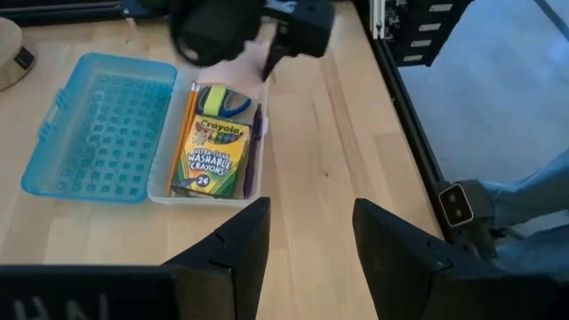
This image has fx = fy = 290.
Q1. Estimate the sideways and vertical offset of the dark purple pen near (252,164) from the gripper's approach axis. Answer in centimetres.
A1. left: 6 cm; down: 7 cm

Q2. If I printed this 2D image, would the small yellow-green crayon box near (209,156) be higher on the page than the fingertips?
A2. yes

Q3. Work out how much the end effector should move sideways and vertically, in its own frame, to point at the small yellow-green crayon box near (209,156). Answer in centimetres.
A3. left: 11 cm; down: 6 cm

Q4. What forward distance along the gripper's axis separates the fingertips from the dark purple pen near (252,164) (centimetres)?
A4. 25 cm

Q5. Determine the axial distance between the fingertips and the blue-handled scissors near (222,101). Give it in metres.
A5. 0.32 m

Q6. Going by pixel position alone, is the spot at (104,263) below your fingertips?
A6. yes

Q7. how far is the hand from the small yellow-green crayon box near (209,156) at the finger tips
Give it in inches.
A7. 10 in

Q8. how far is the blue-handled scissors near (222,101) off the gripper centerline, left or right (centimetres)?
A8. left: 10 cm

